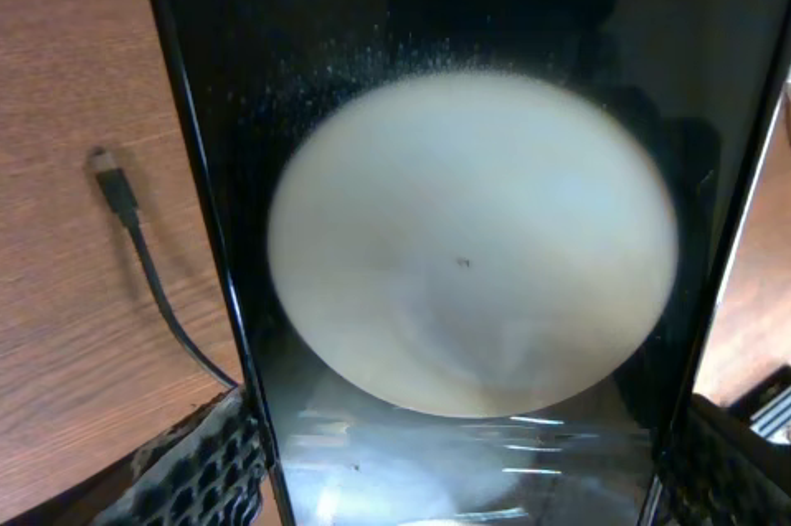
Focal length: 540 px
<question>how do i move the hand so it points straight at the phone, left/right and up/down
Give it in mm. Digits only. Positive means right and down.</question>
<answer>(20, -67)</answer>
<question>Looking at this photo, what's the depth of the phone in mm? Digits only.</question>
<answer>62</answer>
